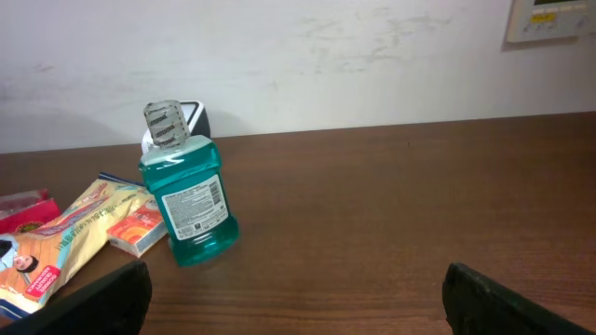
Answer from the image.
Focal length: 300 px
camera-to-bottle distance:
27.9cm.
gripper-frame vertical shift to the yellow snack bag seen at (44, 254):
Down by 13.8cm.
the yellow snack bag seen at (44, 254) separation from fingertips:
33.8cm.
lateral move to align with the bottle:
Left by 10.9cm.
